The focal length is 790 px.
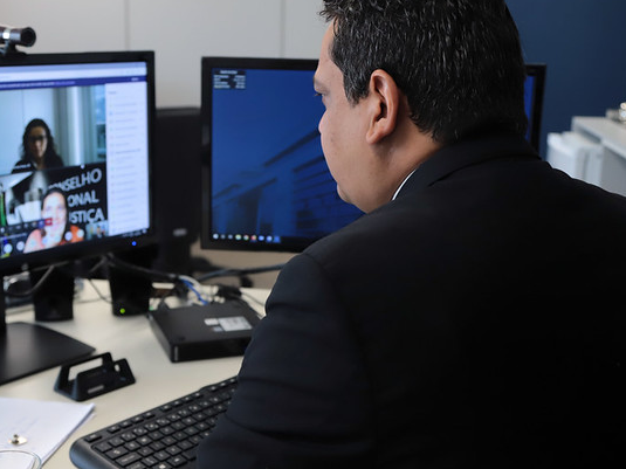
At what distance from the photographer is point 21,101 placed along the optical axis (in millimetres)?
1386

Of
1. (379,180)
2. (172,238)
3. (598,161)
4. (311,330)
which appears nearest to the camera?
(311,330)

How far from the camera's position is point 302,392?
714 mm

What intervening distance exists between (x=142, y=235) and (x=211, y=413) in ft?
1.76

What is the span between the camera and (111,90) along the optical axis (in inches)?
59.6

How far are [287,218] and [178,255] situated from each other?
1.31 m

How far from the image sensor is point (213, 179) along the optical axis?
1637 millimetres

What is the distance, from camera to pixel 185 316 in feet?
5.33

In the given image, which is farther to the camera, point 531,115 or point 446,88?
point 531,115

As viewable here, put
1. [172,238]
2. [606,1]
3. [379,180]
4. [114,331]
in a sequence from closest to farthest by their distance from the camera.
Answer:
[379,180]
[114,331]
[172,238]
[606,1]

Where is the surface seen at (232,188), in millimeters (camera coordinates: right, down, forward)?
(-169, -95, 1642)

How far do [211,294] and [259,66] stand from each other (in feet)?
1.87

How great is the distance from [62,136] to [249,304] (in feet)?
1.95

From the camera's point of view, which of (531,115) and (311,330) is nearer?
(311,330)

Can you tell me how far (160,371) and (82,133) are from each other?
47cm

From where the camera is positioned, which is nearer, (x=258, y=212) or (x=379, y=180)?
(x=379, y=180)

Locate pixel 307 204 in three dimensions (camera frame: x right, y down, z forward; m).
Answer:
(-0.01, -0.06, 1.65)

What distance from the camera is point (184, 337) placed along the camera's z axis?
151 centimetres

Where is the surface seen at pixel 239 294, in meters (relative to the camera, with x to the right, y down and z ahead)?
(-0.17, 0.14, 1.86)

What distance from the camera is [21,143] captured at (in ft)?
4.59

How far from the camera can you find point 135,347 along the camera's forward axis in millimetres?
1545

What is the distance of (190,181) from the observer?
107 inches

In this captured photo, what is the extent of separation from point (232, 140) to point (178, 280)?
416 millimetres
